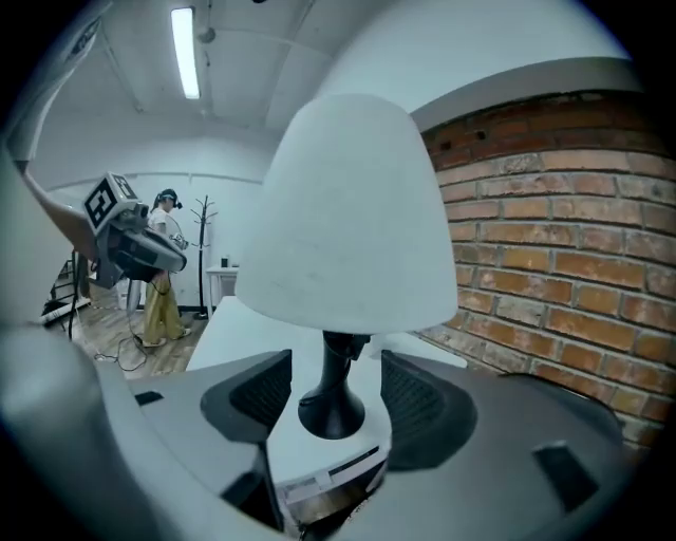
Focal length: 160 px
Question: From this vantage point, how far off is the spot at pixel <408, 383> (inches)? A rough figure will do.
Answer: 3 inches

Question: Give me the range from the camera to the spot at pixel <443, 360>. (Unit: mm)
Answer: 326 millimetres

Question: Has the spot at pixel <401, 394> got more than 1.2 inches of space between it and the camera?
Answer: yes

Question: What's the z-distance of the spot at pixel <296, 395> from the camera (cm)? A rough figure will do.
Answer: 22 centimetres

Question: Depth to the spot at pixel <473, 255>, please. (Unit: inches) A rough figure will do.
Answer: 13 inches

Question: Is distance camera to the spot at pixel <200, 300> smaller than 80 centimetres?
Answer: no

